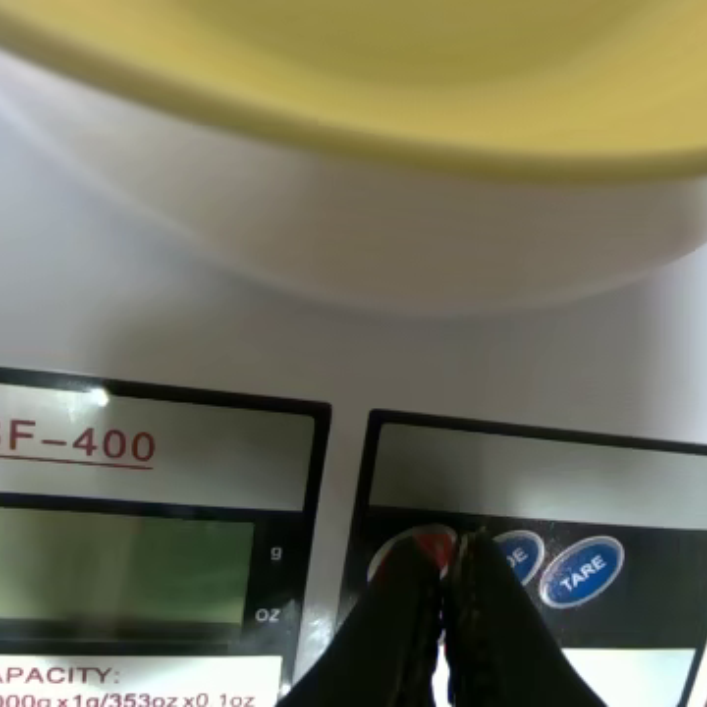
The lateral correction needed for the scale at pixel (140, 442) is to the left.
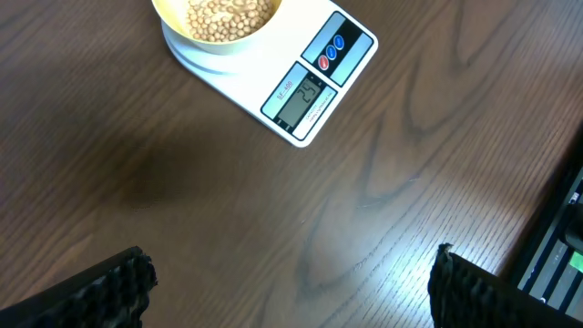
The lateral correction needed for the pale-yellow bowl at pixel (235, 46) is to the left.
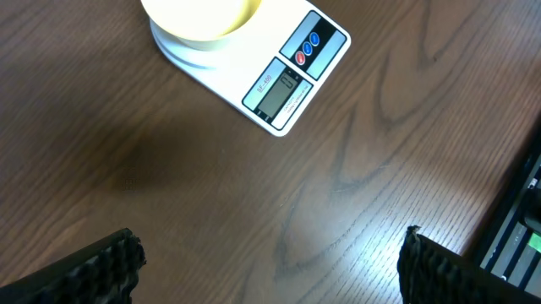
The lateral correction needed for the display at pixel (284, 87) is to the right.
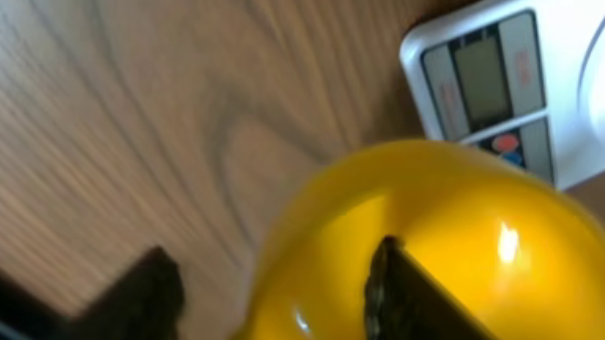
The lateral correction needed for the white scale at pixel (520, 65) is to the right.
